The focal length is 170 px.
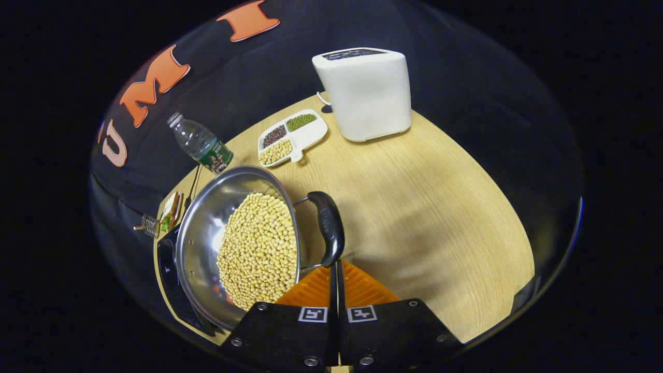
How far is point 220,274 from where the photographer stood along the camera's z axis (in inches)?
8.57

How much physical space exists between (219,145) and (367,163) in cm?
23.9

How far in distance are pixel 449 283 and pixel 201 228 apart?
1.209 ft

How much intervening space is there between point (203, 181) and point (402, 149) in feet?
1.523

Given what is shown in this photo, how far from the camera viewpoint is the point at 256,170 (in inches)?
7.98

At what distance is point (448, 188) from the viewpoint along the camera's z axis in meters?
0.168

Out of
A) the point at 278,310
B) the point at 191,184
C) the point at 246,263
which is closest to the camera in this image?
the point at 278,310

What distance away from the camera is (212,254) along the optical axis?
0.239 m

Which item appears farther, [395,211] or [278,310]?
[395,211]

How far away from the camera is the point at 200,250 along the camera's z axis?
23.0 cm

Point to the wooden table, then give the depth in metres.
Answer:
[414,207], 0.171 metres

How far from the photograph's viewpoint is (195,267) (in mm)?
207

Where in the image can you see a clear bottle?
(201, 145)

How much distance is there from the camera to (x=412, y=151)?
211mm

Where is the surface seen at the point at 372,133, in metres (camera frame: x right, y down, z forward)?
(0.066, -0.113, 0.222)

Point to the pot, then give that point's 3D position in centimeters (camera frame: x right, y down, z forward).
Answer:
[207, 233], at (-21.3, 6.3, 24.7)

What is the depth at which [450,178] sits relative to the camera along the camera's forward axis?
17.2cm

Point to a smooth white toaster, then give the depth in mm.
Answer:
(365,93), 164 mm

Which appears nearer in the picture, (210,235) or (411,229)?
(411,229)

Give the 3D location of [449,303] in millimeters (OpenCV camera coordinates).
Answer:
(120, 113, 104)

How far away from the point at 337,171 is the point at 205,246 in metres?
0.270
